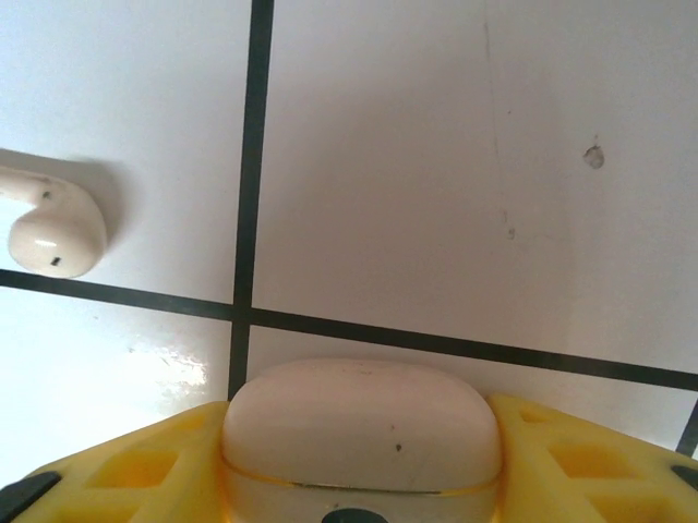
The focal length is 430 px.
Check if the surface at <316, 178> is closer to camera than the surface at <38, 461>.

yes

How far does the camera sit from the surface at <97, 251>? Answer in a sentence.

In camera coordinates, the surface at <97, 251> has a depth of 0.082 meters.

how far is the surface at <38, 461> from the surface at <465, 303> in real life
Reply in plain English.

Straight-line distance, the surface at <465, 303> to the surface at <38, 461>: 0.110 meters.

What's the depth to the surface at <503, 348>? Answer in a sentence.

In camera coordinates, the surface at <503, 348> has a depth of 0.089 meters.

What distance separates the surface at <428, 215> from the camera? Answer in a sentence.

The surface at <428, 215> has a depth from the camera of 0.082 meters.

